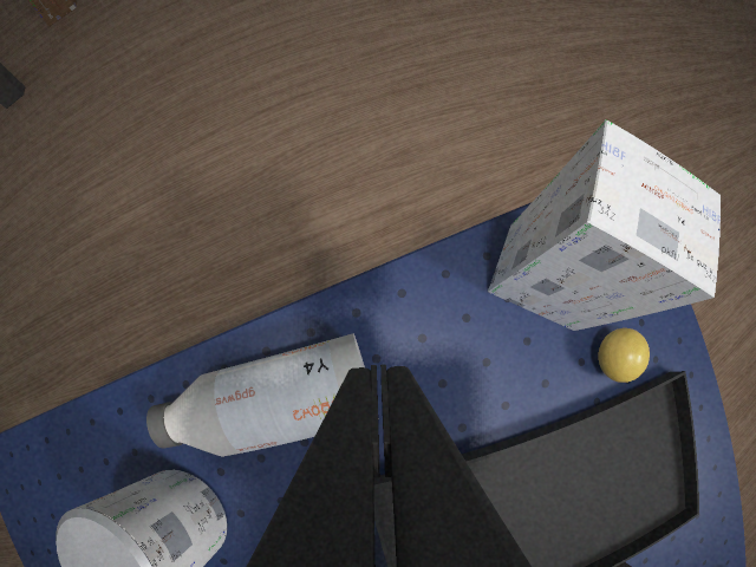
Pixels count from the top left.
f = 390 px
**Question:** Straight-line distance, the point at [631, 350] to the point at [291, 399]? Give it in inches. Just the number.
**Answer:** 9

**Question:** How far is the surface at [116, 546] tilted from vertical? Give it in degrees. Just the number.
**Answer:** 89

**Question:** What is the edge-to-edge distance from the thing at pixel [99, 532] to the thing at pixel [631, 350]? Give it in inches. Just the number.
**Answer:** 11

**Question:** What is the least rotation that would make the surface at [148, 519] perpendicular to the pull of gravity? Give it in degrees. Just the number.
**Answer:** 90

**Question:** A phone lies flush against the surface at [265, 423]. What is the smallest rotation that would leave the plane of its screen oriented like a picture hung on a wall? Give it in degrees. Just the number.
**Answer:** 67

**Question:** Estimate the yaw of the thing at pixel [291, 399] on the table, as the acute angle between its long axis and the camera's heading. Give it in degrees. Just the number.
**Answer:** 72

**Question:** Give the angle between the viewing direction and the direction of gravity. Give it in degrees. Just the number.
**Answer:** 12

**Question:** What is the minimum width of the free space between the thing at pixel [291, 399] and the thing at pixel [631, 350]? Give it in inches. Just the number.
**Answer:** 6

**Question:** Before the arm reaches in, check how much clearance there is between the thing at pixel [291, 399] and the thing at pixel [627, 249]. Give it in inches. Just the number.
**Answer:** 4

